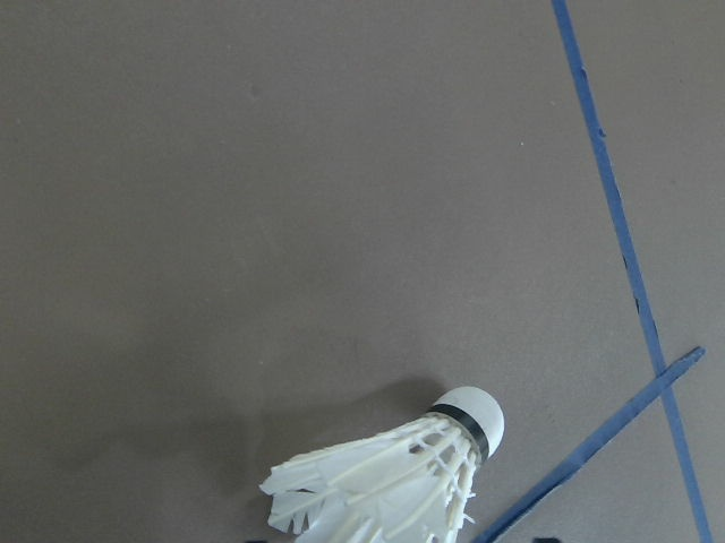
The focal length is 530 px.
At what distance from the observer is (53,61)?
0.157m

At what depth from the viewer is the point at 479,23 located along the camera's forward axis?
23.6 centimetres

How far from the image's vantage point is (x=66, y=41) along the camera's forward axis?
6.22 inches

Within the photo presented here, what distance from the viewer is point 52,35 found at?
156 mm

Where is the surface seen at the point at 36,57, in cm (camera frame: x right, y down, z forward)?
(-9.4, -6.5, 15.4)

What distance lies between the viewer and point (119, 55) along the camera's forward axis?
6.53 inches

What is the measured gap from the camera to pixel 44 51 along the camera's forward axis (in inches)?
6.11

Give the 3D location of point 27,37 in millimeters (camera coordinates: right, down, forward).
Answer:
(-96, -70, 153)

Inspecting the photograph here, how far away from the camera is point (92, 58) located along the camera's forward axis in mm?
162

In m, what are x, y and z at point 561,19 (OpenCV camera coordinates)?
(0.097, -0.128, 0.260)

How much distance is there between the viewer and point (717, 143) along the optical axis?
1.062ft

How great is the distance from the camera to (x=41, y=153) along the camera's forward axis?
15.5 centimetres
